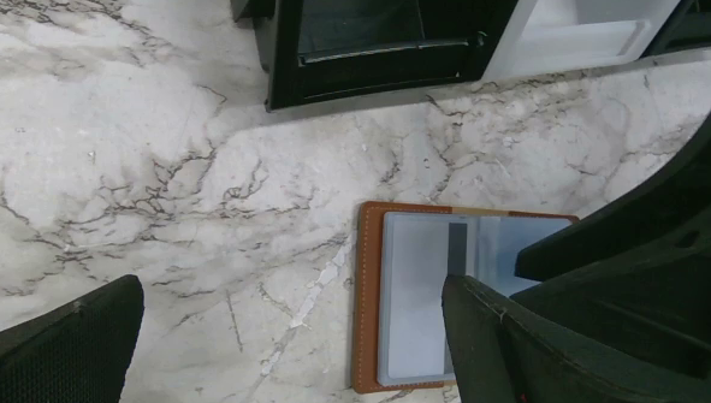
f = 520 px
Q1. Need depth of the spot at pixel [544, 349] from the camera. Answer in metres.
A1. Around 0.091m.

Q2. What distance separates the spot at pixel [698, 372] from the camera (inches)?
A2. Around 8.4in.

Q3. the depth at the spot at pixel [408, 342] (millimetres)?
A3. Around 286mm.

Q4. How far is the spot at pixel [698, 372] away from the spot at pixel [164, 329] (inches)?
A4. Around 9.1in.

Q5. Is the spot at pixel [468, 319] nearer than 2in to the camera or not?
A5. No.

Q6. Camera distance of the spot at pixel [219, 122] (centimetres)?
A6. Around 25.7cm.

